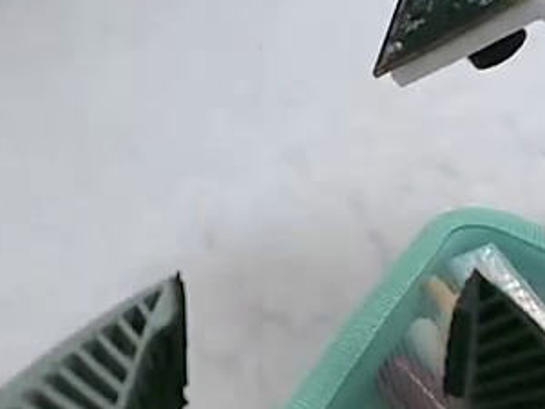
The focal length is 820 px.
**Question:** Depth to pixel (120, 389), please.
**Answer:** 10.5 centimetres

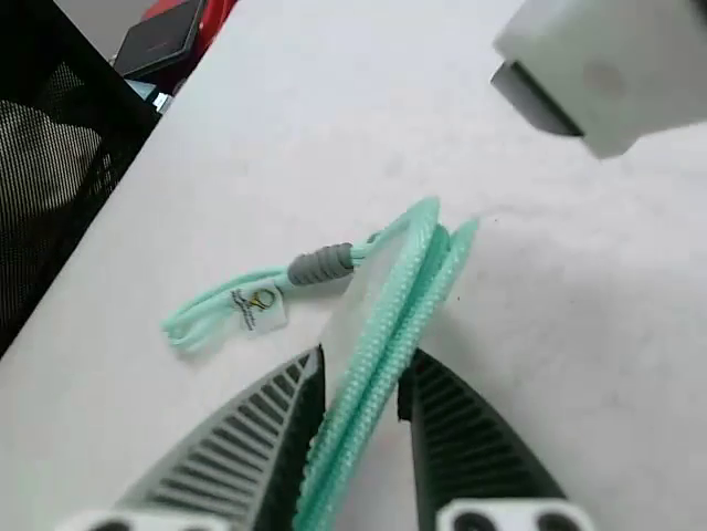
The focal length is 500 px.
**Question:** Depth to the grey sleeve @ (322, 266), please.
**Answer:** 26.6 centimetres

